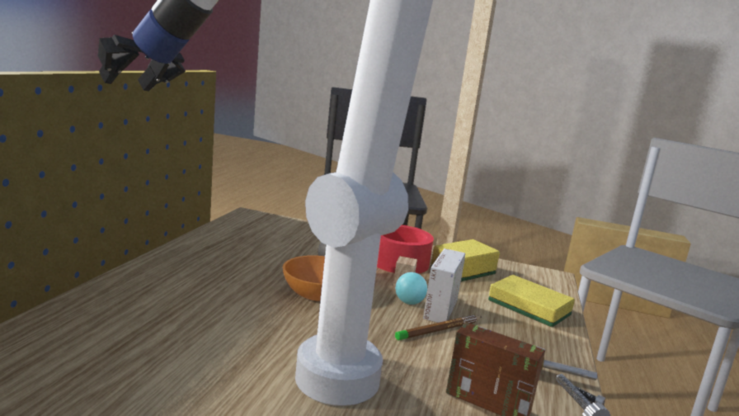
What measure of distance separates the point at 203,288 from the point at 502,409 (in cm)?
40.4

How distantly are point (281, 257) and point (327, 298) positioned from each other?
0.36m

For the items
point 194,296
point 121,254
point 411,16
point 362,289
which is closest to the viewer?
point 411,16

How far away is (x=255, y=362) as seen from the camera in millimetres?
573

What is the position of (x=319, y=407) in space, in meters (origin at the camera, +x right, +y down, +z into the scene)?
(-0.046, 0.185, 0.516)

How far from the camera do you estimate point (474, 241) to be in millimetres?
917

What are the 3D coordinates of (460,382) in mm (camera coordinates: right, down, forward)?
(90, 173, 549)

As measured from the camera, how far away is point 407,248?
83.7 centimetres

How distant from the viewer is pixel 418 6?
0.43m

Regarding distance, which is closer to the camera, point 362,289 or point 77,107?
point 362,289

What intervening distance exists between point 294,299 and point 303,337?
9.7cm

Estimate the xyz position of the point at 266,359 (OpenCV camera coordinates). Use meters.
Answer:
(-0.108, 0.159, 0.582)

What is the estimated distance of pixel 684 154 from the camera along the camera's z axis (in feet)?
6.01

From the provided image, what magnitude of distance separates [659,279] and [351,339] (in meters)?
1.48

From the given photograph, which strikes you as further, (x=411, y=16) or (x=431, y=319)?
(x=431, y=319)

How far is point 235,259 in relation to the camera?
0.83m

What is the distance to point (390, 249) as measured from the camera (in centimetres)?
84.3

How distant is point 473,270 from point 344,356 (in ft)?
1.26

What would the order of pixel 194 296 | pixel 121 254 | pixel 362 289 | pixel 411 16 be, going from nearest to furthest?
1. pixel 411 16
2. pixel 362 289
3. pixel 194 296
4. pixel 121 254

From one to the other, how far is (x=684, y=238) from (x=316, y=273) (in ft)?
7.50

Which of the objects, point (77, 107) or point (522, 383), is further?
point (77, 107)

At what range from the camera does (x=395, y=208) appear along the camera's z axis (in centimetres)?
49.8

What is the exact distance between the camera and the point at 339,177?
18.43 inches
